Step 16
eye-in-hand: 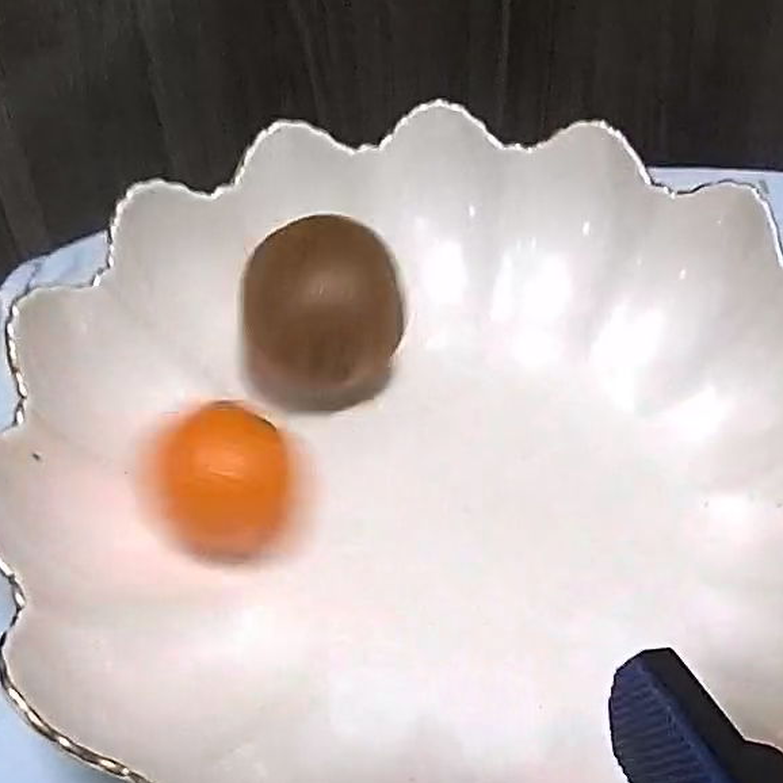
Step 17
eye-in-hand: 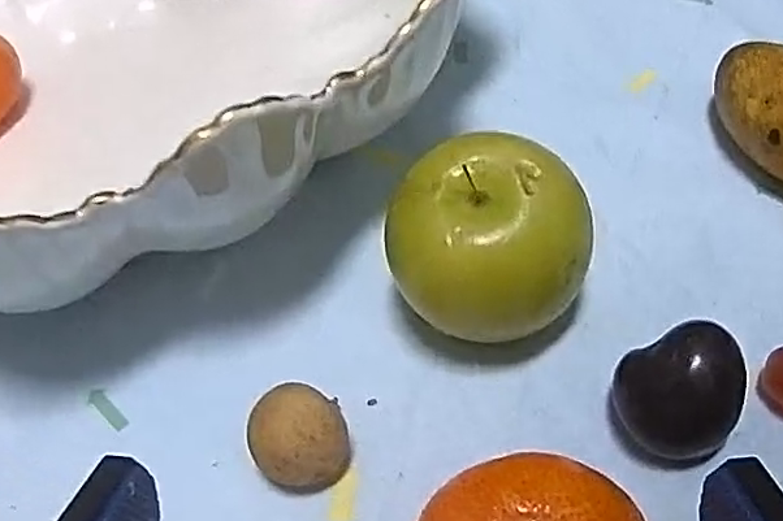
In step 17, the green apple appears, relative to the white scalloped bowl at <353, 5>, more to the right.
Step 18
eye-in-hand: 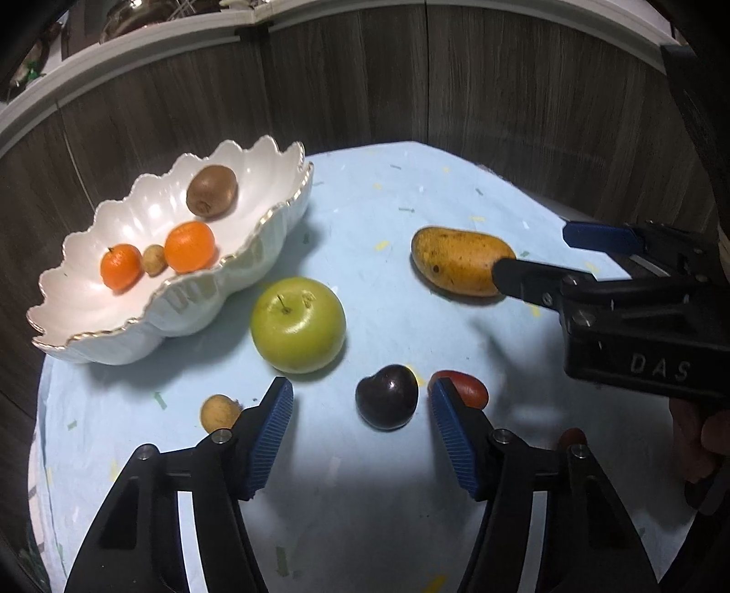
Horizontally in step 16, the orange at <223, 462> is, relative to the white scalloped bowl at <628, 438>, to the left.
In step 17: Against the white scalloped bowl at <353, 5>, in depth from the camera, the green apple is closer.
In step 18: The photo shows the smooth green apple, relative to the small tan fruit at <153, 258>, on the right.
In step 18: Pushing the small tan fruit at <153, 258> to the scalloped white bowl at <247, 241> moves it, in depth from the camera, closer
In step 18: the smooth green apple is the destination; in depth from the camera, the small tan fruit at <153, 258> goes closer
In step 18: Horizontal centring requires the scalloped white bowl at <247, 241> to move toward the right.
